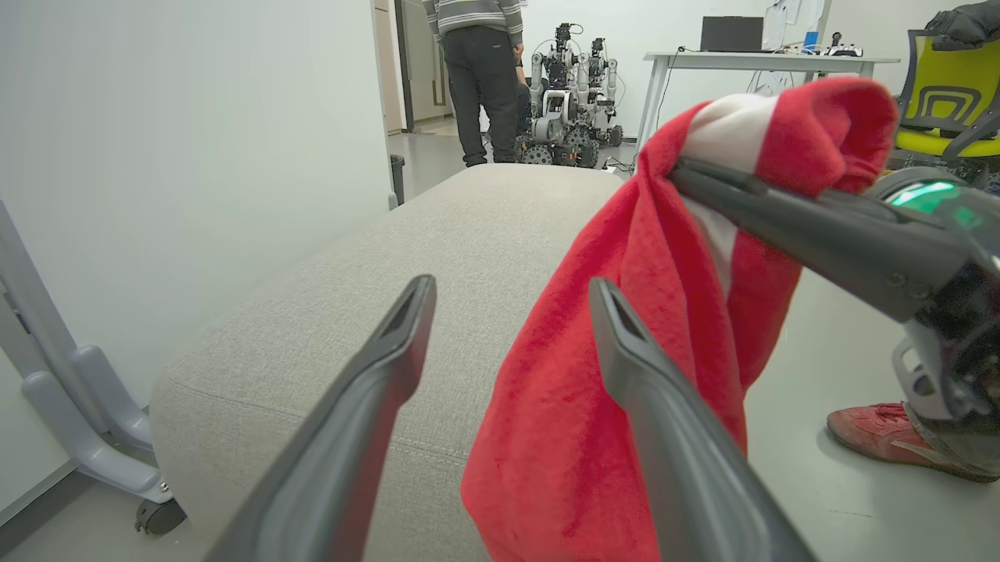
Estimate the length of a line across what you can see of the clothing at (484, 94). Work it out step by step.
Physical size ≈ 33.6 cm
Edge pixels: (452, 100), (516, 90)
Apparent size = √((516 − 452)² + (100 − 90)²) = 65 px
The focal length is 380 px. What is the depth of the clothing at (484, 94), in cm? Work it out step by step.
Distance = focal length × physical size ÷ apparent size = 380 × 33.6 ÷ 65 = 196.4 cm
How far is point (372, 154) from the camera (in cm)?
125.8
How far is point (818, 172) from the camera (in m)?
0.10
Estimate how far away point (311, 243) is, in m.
1.03
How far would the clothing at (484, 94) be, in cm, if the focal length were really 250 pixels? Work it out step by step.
Distance = focal length × physical size ÷ apparent size = 250 × 33.6 ÷ 65 = 129.2 cm
